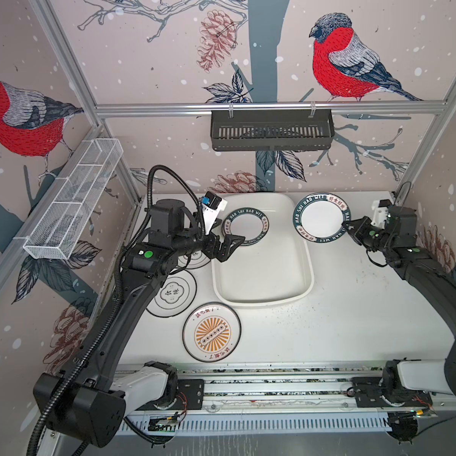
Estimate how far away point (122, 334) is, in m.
0.502
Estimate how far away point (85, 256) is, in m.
0.925
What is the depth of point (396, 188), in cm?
124.6
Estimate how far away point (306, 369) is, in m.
0.812
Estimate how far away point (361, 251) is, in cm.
103.1
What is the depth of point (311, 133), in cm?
94.5
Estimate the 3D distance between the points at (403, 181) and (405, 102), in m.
0.388
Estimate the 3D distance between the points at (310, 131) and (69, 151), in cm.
78.1
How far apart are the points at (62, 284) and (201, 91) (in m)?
0.740
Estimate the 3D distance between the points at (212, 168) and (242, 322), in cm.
63.5
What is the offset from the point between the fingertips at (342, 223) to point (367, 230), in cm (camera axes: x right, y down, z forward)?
3.3, 1.7, -10.5
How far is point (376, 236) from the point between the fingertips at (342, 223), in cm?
14.4
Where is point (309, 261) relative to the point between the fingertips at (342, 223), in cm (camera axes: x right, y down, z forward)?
-9.4, 12.7, 5.6
